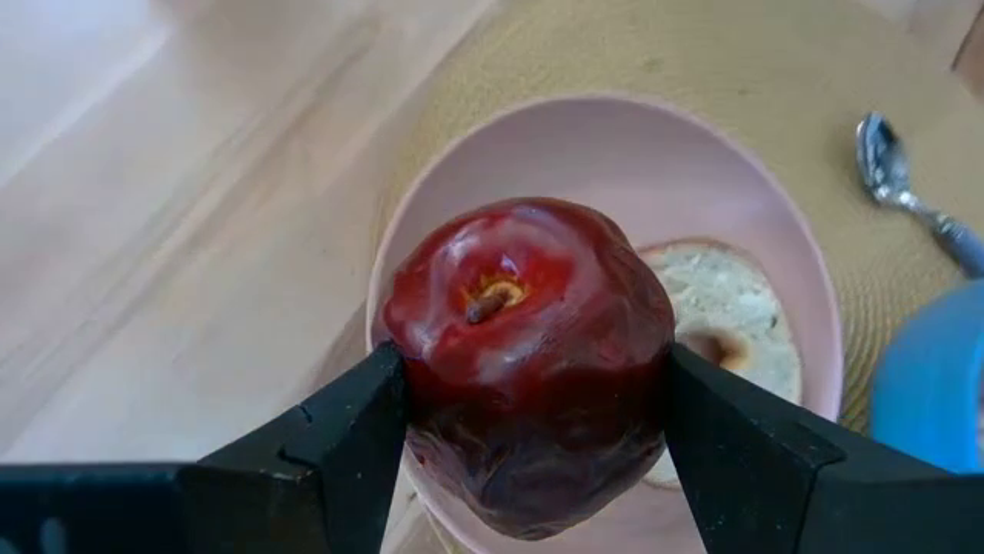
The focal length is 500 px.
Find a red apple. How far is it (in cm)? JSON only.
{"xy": [525, 316], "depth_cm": 9.4}
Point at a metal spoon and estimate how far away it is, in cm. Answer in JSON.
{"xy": [883, 162], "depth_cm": 26.0}
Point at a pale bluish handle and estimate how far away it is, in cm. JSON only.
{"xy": [958, 239], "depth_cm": 26.7}
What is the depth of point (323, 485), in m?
0.063
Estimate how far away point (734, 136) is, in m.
0.255
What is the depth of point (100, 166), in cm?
19.7
